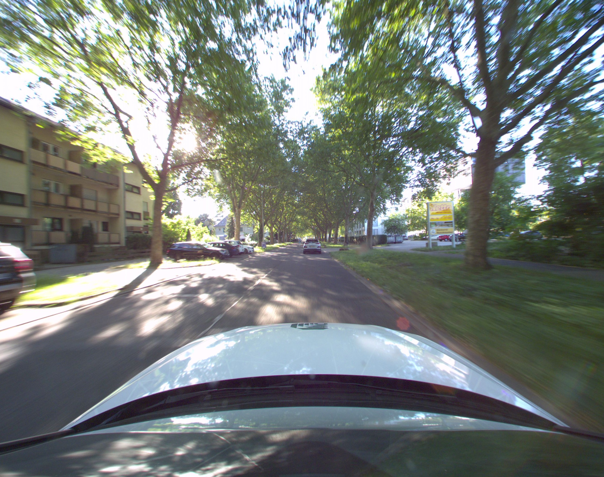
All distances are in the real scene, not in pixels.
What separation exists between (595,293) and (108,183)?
3034 cm

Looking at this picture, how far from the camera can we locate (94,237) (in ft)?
52.0

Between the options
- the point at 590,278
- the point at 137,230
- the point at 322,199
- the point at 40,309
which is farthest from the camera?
the point at 322,199

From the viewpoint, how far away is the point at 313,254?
2106 cm

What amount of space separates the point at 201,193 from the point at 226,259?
8457mm

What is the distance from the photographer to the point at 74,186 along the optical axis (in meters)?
18.6

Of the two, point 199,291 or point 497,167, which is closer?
point 199,291

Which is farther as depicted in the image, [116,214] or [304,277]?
[116,214]

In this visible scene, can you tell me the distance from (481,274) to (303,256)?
13.3 metres

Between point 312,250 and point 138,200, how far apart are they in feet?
63.3

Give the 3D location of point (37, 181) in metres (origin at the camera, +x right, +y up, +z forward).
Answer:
(-19.33, 3.93, 16.27)

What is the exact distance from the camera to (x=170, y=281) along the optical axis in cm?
868

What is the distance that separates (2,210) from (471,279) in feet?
78.5

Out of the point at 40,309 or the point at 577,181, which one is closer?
the point at 40,309

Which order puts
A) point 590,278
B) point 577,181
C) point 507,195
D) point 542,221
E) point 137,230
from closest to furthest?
point 590,278 < point 577,181 < point 542,221 < point 507,195 < point 137,230

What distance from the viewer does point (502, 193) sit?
21.2 metres

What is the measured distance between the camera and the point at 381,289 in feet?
21.6

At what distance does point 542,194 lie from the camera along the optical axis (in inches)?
495

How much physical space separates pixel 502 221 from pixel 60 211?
1463 inches

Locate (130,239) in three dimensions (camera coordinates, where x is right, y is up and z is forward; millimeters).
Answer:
(-15553, -231, 20033)

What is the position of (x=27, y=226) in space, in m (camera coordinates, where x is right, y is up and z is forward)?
(-17.87, 0.65, 14.47)

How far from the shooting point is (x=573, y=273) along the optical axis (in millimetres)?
6882

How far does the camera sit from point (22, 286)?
5.06 metres
